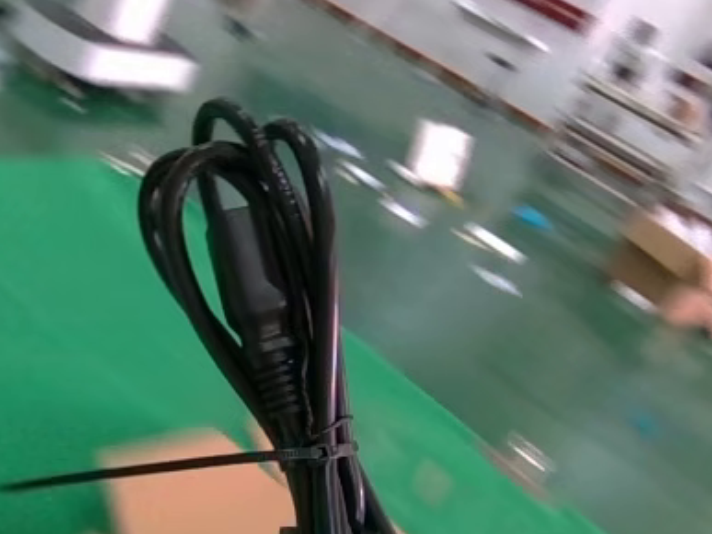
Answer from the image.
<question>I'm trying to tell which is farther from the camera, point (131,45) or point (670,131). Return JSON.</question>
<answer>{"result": "point (670,131)"}</answer>
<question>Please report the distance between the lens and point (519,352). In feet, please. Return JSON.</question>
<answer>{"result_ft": 10.2}</answer>
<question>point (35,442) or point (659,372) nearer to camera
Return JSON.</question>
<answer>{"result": "point (35,442)"}</answer>
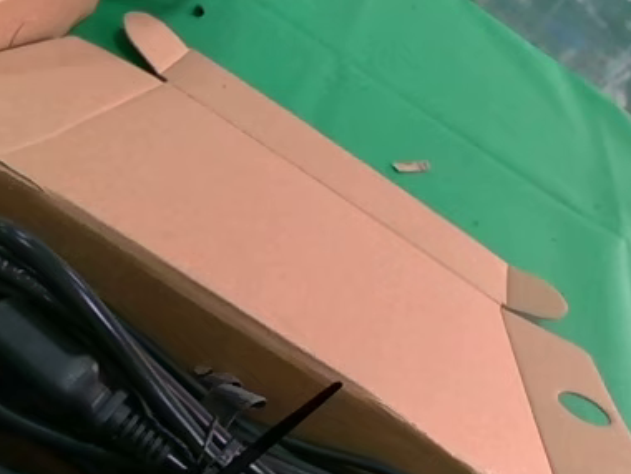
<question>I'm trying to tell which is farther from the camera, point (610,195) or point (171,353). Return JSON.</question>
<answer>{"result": "point (610,195)"}</answer>
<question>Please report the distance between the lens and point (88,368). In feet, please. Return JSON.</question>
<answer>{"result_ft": 0.6}</answer>
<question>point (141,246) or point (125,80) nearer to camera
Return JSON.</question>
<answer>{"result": "point (141,246)"}</answer>
